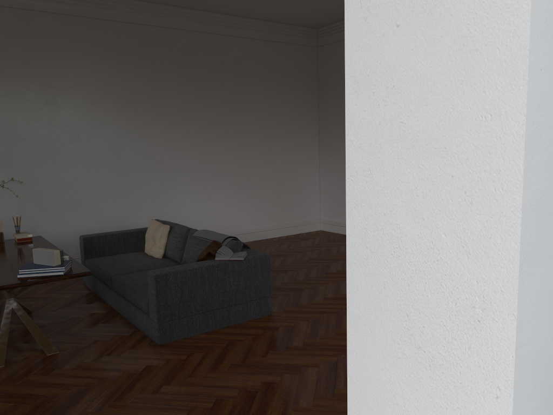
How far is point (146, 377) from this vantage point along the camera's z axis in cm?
365

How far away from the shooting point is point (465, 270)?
637mm

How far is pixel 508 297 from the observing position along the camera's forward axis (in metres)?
0.59

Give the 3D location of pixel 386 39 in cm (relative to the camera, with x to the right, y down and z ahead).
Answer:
(16, -26, 70)

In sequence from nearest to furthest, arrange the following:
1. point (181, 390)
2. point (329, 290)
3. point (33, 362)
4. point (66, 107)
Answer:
point (181, 390), point (33, 362), point (329, 290), point (66, 107)

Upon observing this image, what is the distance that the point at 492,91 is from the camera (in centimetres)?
58

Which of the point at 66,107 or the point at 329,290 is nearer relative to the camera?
the point at 329,290

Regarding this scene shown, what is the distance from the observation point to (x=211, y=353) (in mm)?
4064

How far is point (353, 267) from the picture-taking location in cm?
81

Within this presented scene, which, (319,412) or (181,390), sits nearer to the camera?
(319,412)

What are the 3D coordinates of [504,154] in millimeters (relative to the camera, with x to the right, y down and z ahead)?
(275, -77, 578)

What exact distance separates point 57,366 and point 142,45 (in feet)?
17.3

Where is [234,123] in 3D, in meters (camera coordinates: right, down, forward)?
(-0.75, -1.68, 8.51)

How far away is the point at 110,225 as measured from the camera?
7418 millimetres

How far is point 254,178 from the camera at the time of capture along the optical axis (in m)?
8.88

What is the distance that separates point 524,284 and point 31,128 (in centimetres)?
692

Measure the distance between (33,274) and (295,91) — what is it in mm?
6574

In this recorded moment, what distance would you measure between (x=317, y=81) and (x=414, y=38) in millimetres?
9203

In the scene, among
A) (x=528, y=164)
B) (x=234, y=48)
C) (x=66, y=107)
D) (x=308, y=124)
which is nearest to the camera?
(x=528, y=164)

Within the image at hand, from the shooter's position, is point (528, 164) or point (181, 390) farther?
point (181, 390)

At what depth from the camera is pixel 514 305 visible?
0.59m

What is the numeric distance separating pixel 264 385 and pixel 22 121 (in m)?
5.25

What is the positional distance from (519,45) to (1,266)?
4.56 metres
